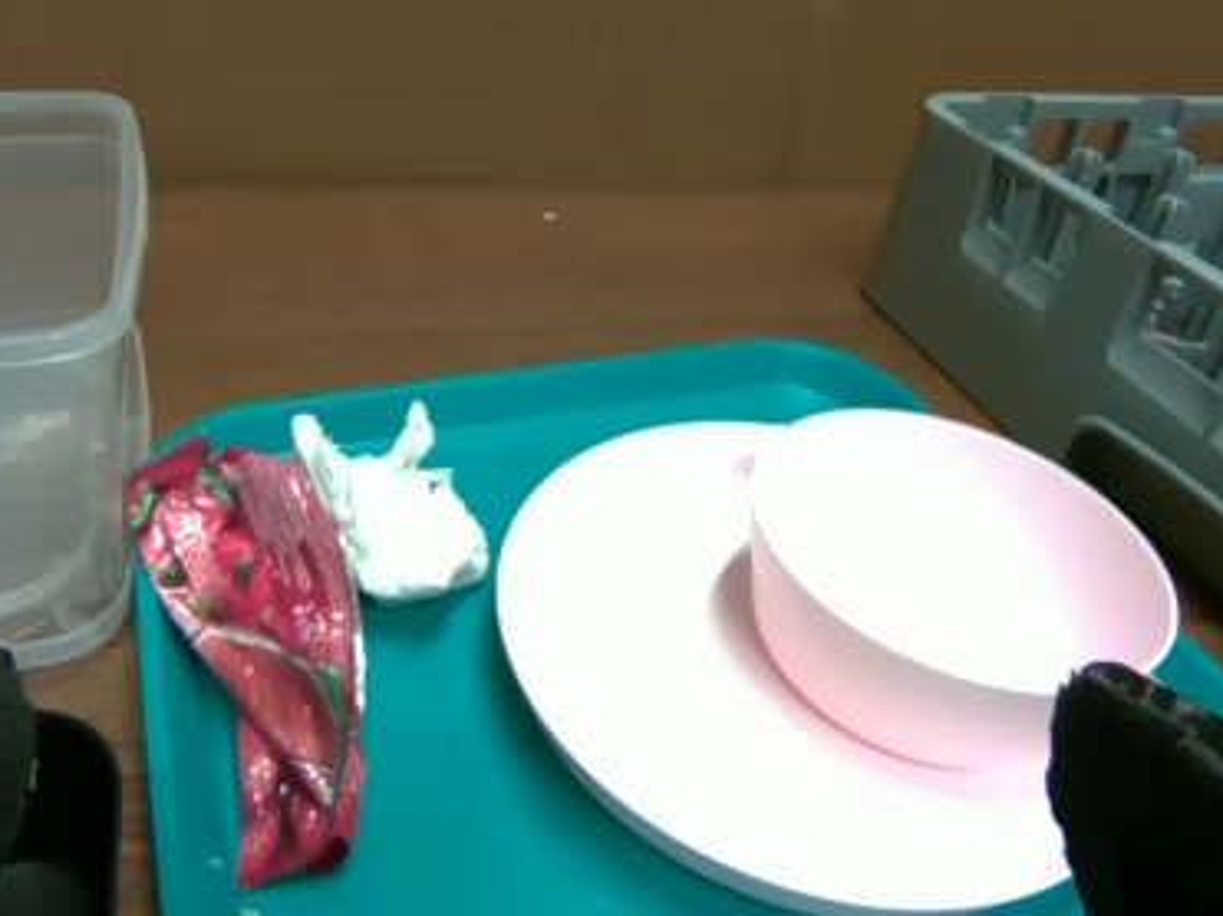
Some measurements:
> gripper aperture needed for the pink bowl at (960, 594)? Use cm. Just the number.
12
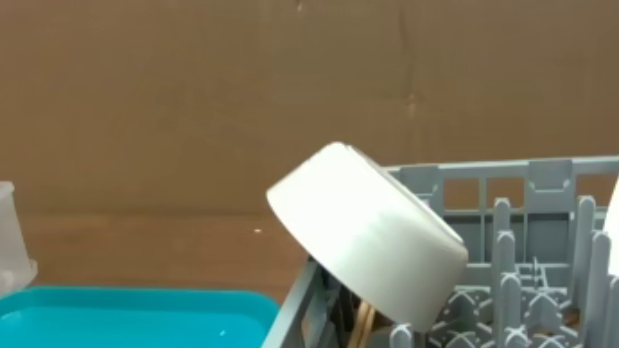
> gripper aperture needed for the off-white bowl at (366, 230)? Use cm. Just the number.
6
